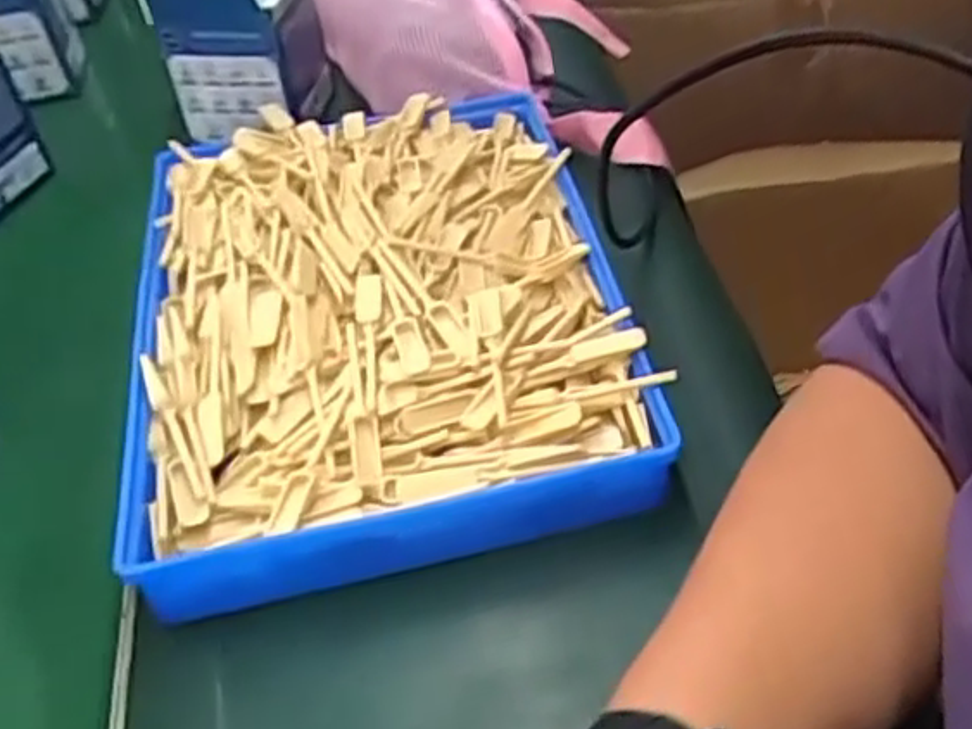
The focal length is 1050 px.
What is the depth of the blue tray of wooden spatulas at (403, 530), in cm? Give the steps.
Edge pixels: (112, 566), (680, 431)
Actual size ≈ 30.3 cm
Size in pixels = sqrt((680 - 112)^2 + (566 - 431)^2) = 584 px
Depth = focal length * actual size / size in pixels = 1050 * 30.3 / 584 = 54.5 cm
